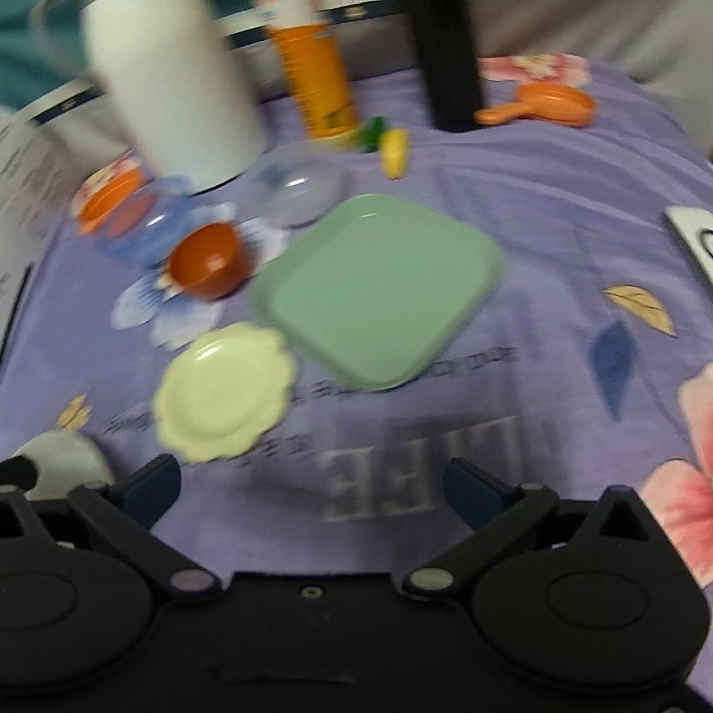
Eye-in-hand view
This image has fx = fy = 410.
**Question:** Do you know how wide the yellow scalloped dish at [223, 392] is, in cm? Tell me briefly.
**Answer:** The real-world width of the yellow scalloped dish at [223, 392] is close to 10.4 cm.

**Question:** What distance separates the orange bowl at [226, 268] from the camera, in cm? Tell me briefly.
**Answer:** Relative to the camera, the orange bowl at [226, 268] sits at a depth of 28.1 cm.

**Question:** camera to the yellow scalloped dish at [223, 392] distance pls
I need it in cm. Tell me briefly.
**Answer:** The yellow scalloped dish at [223, 392] sits 25.6 cm from the camera.

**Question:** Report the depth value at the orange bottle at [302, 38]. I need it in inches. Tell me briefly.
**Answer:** The orange bottle at [302, 38] has a depth from the camera of 10.5 in.

